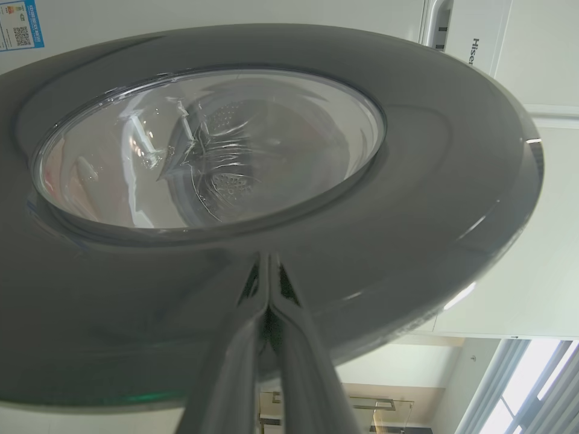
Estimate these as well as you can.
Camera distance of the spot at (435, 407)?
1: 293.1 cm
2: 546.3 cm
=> 1
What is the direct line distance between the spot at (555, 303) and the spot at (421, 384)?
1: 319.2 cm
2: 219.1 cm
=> 2
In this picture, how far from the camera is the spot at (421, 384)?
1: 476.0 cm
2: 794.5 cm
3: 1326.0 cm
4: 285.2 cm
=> 4
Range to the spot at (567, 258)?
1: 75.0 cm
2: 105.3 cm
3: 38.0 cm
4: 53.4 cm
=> 2
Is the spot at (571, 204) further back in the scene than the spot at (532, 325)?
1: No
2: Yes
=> 1
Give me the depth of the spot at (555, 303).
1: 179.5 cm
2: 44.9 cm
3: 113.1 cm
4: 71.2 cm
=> 3
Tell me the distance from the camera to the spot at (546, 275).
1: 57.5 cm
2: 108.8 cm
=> 2
